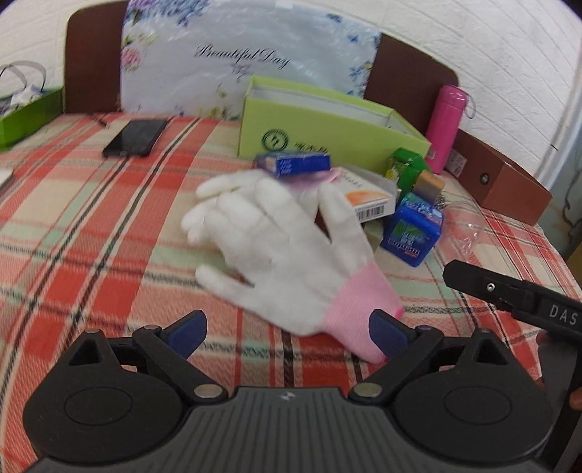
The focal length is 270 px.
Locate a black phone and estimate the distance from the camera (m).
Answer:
[136, 136], 0.334 m

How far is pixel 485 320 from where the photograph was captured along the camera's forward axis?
23.3 cm

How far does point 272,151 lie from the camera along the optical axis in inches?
13.73

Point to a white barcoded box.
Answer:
(367, 197)

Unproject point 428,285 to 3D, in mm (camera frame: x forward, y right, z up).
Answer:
(256, 150, -41)

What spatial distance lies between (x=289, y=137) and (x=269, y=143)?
0.091 ft

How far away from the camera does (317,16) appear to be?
1.130ft

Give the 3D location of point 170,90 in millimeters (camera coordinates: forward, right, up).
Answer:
(421, -223, 298)

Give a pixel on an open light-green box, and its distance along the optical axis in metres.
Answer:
(327, 135), 0.333 metres

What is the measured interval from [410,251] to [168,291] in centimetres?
23.5

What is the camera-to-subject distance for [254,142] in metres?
0.34

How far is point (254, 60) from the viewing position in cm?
40.0

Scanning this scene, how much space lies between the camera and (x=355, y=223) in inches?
8.18

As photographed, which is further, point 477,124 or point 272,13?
point 477,124

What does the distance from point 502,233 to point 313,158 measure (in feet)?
1.41

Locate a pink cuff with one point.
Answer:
[362,304]

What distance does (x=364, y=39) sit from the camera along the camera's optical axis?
14.70 inches

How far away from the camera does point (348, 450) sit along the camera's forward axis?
0.133 feet

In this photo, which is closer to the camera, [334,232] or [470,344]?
[470,344]

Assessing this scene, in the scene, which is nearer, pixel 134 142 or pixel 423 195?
pixel 423 195

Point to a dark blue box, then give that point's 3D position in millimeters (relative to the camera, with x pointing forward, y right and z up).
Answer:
(293, 164), at (251, 6, 78)

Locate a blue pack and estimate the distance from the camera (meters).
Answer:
[413,233], 0.254 meters

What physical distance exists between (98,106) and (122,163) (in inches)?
11.42
